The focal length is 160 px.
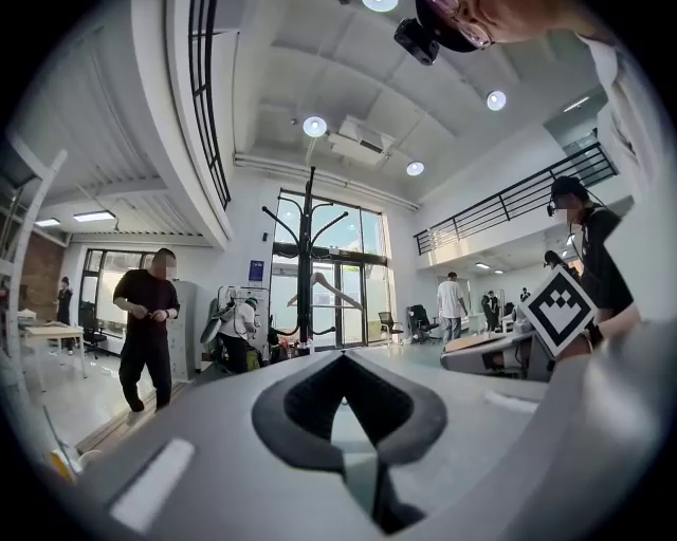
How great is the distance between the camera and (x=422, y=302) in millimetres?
4672

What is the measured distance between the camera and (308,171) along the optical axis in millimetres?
3780

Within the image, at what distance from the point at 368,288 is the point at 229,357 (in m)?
3.656

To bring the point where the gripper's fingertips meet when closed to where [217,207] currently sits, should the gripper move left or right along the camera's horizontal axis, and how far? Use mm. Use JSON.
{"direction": "left", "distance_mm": 1937}

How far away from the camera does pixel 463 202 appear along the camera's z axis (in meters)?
3.643

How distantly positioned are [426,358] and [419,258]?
125.82 inches

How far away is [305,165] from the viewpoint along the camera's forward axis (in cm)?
374.7

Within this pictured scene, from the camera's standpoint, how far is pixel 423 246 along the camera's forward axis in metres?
4.862

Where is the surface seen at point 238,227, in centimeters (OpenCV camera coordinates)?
(-225.4, -95.3, 312.5)

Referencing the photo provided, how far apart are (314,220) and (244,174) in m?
2.236

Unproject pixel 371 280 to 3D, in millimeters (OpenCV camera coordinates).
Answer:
(922, 293, 4608)

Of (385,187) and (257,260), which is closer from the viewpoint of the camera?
(257,260)

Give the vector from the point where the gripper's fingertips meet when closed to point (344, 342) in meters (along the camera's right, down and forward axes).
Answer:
(0.093, 1.792, 3.738)

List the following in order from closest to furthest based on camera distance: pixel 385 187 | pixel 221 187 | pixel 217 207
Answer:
pixel 217 207 → pixel 221 187 → pixel 385 187

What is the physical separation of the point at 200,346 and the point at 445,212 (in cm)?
680.7

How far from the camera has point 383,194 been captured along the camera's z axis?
4.605m

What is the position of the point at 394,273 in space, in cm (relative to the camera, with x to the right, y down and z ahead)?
(155.9, 7.5, 449.7)

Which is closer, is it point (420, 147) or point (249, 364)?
point (249, 364)

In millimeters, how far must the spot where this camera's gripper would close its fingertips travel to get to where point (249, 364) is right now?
2981

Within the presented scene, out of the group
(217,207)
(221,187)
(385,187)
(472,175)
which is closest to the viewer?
(217,207)

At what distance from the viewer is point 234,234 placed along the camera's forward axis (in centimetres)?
305.7

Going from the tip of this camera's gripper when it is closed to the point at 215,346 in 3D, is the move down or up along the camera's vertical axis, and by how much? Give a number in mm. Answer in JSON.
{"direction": "down", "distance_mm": 1247}

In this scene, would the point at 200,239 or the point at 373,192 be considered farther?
the point at 373,192

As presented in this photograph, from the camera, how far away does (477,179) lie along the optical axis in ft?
10.551

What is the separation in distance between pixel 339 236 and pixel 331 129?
2.767 m

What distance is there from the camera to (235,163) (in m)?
3.128

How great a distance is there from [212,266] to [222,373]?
79.79 inches
